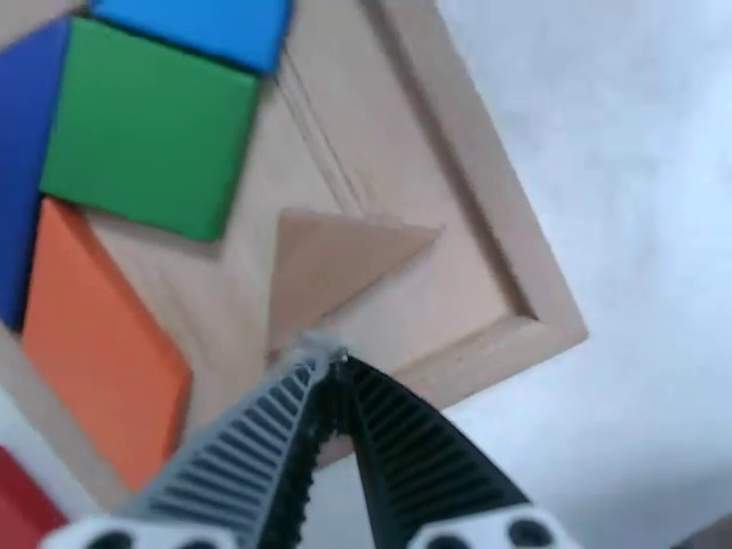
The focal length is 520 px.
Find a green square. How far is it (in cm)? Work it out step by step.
Location: (148, 127)
Endpoints: (121, 214), (171, 49)
Size in pixels = √((171 - 121)² + (214 - 49)²) = 172 px
Real size ≈ 3.6 cm
Distance = focal length · real size / size in pixels = 520 · 3.6 / 172 = 10.9 cm
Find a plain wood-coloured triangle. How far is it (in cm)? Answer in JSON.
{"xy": [343, 257], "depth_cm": 12.3}
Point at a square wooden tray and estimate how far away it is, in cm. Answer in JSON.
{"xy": [502, 245], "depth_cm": 12.4}
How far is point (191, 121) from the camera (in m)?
0.109
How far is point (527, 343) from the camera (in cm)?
12.9
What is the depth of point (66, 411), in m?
0.127
